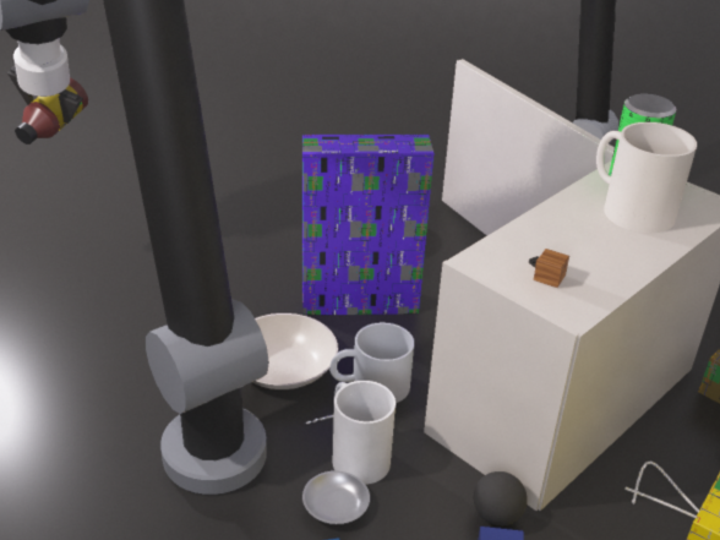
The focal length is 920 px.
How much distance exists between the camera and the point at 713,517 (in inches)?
32.29

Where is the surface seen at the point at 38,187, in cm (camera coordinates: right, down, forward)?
(-63.5, -16.2, 179.2)

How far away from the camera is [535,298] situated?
3.524ft

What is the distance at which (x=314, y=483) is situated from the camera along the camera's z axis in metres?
1.194

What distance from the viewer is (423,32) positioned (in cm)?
252.2

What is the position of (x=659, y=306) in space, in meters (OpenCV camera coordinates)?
(0.379, 0.047, 1.177)

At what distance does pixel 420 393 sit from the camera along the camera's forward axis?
1.359 metres

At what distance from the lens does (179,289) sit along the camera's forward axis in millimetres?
1050

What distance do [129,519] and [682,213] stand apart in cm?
82.4

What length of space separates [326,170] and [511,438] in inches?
18.35

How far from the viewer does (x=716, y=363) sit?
1342 millimetres

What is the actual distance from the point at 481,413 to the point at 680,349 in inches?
13.49

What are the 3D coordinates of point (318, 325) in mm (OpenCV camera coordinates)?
(-64, 85, 1419)

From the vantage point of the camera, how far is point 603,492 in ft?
4.002

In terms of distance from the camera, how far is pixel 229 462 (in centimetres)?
118.9
